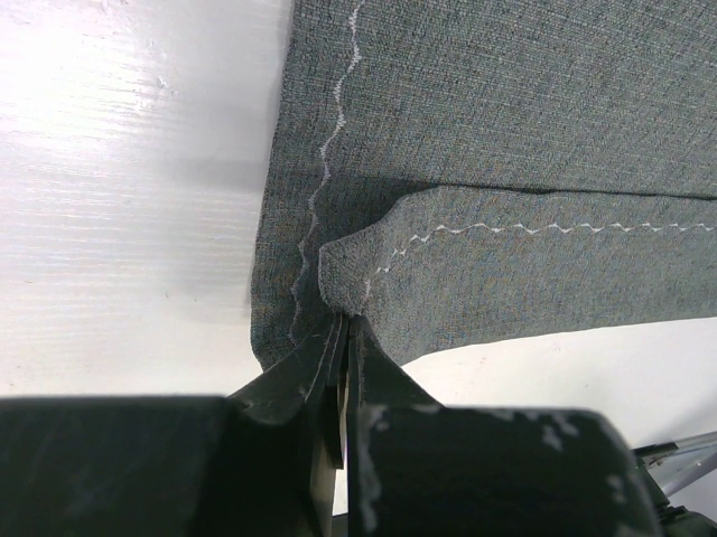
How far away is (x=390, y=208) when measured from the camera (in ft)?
0.619

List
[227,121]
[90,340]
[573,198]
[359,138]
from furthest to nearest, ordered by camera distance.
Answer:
[573,198] → [90,340] → [359,138] → [227,121]

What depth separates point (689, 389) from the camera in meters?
0.482

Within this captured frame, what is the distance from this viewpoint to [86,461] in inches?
1.21

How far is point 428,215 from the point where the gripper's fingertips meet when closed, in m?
0.070

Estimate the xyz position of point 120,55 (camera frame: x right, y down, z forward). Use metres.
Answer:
(-0.068, -0.061, 0.121)

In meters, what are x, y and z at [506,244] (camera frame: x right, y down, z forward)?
(0.074, -0.015, 0.224)

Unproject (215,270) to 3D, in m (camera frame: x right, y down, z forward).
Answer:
(-0.062, -0.001, 0.182)

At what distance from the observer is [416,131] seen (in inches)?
6.58

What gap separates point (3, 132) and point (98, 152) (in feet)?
0.077

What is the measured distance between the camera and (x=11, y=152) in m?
0.130

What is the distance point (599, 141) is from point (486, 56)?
0.257 ft

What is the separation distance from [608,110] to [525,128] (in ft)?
0.130

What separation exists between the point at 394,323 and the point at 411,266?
32mm

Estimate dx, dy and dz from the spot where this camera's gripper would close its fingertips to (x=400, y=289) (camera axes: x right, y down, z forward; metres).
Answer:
(0.022, -0.008, 0.061)

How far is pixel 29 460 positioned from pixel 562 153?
211mm

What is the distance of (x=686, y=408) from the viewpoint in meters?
0.535

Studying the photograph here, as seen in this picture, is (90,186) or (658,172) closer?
(90,186)

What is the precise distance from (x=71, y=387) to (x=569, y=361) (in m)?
0.331

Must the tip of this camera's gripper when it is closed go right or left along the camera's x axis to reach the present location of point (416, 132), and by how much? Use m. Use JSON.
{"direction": "right", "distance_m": 0.025}

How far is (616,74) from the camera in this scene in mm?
175

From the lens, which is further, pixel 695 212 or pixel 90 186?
pixel 695 212

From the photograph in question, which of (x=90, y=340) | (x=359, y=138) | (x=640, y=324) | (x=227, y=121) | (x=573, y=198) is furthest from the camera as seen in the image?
(x=640, y=324)

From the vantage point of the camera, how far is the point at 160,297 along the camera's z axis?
184 millimetres

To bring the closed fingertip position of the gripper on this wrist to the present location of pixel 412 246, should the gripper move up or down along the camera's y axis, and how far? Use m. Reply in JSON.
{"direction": "up", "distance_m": 0.028}

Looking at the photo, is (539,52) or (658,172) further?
(658,172)

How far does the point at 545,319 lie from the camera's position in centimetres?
28.0
